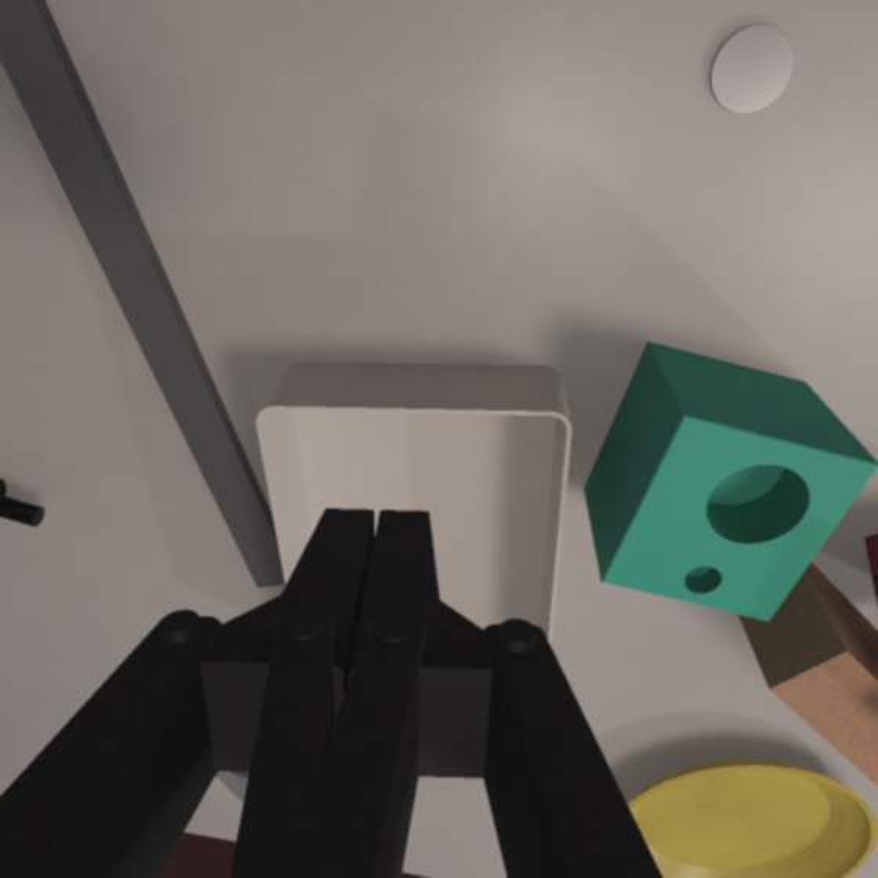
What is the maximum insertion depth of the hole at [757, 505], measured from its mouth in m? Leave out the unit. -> 0.02
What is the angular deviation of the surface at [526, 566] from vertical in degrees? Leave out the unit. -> 90
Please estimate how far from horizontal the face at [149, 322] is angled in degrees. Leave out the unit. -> 0
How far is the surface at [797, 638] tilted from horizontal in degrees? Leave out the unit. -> 90
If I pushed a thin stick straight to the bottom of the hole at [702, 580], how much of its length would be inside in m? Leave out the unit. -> 0.01
